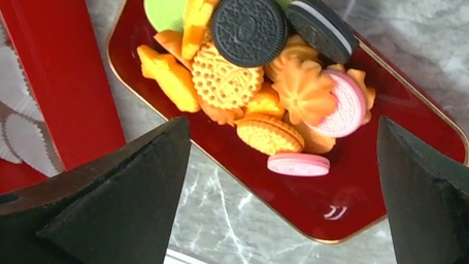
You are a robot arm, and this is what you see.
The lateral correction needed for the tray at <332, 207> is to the right.
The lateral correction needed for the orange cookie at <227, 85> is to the left.
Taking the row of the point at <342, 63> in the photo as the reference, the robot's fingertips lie below it.
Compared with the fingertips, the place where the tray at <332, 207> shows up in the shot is lower.
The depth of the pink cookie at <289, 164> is 285mm.
